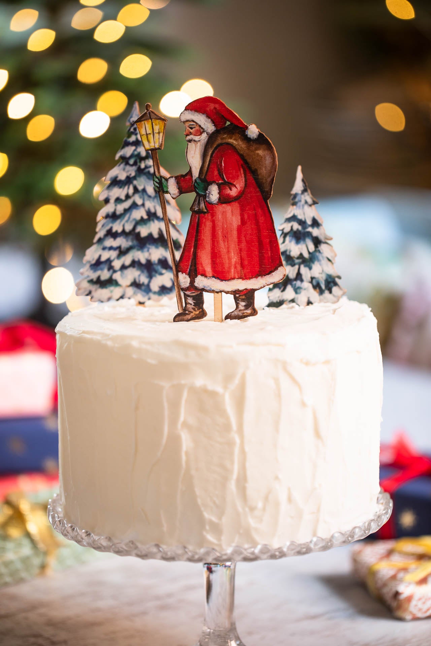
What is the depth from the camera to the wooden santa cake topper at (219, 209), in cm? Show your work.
Edge pixels: (213, 97), (227, 319)
Physical size across the line of sight ≈ 12.7 cm
Apparent size = √((227 - 213)² + (319 - 97)²) = 222 px
Focal length ≈ 1470 px
Distance = focal length × physical size / apparent size = 1470 × 12.7 / 222 = 84.1 cm
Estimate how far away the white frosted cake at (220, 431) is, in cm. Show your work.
Edge pixels: (58, 431), (380, 431)
Physical size across the line of sight ≈ 17.4 cm
Apparent size = 380 - 58 = 322 px
Distance = focal length × physical size / apparent size = 1470 × 17.4 / 322 = 79.4 cm
